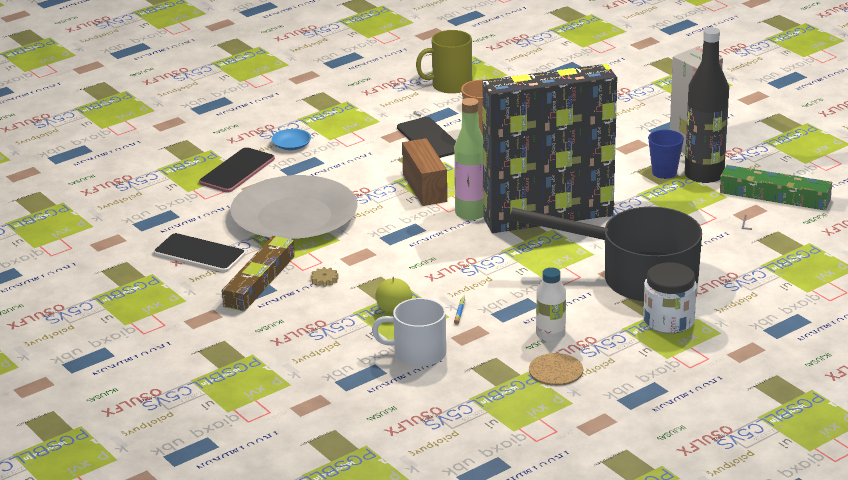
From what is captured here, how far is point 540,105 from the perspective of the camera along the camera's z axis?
3881 millimetres

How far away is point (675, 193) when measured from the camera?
4.105 m

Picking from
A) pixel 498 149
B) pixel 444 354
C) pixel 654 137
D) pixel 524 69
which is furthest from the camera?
pixel 524 69

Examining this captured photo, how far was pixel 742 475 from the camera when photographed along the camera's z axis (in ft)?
11.006

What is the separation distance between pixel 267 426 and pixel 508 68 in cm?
133.4

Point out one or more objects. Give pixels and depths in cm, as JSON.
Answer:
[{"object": "jar", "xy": [670, 298], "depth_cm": 365.3}, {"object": "block", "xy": [424, 172], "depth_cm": 405.1}]

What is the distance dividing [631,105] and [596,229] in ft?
2.183

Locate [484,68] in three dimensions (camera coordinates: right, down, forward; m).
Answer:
(0.127, -0.360, 4.572)

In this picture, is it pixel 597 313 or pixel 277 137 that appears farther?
pixel 277 137

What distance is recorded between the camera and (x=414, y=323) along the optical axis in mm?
3683

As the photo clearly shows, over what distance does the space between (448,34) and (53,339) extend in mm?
1191

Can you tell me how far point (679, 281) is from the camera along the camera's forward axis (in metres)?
3.660

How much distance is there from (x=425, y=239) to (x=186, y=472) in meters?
0.785

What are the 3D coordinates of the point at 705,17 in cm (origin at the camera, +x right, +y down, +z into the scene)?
(61.6, -48.7, 476.2)

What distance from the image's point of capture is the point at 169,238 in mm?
3986

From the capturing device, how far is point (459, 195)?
4.020 meters

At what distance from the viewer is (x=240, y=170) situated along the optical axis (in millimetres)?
4200

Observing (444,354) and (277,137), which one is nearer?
(444,354)
